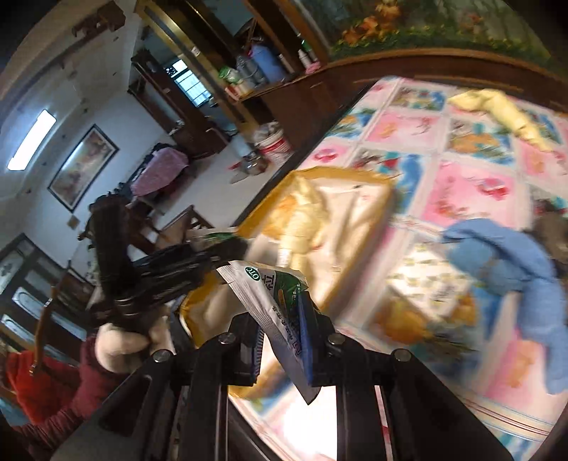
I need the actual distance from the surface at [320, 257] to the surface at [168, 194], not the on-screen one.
approx. 4.12 meters

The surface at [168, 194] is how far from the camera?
approx. 3.65 meters

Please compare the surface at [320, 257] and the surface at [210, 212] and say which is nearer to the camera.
the surface at [320, 257]

